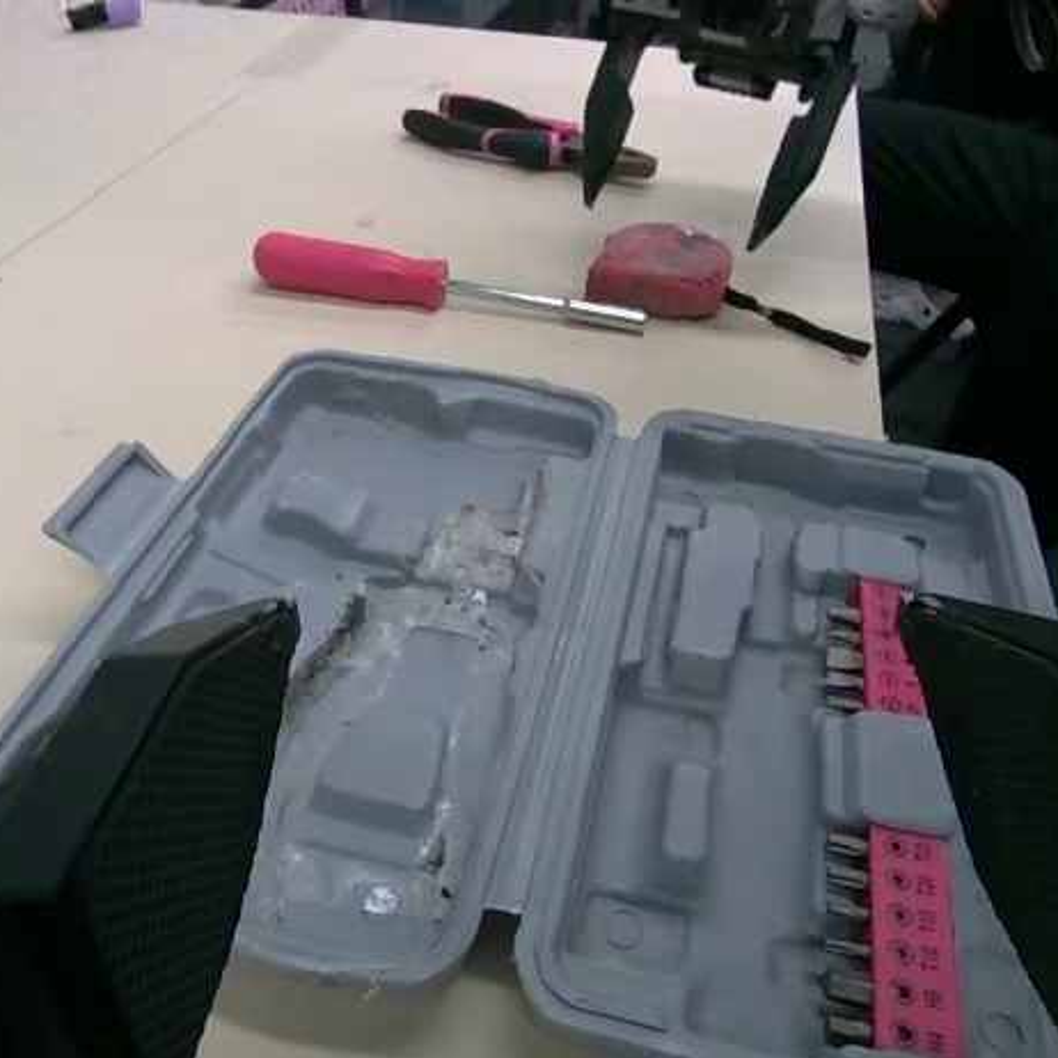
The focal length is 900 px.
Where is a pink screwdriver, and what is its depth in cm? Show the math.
Pixel: (308, 264)
Edge pixels: (255, 256), (644, 321)
Size in pixels = √((644 − 255)² + (321 − 256)²) = 394 px
True size ≈ 17.1 cm
Depth = focal length × true size ÷ size in pixels = 900 × 17.1 ÷ 394 = 39.1 cm
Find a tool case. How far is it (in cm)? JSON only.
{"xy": [562, 720], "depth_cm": 21.7}
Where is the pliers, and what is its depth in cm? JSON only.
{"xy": [470, 124], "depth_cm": 51.4}
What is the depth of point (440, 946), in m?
0.174
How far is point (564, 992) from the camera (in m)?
0.167
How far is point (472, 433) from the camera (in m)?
0.311
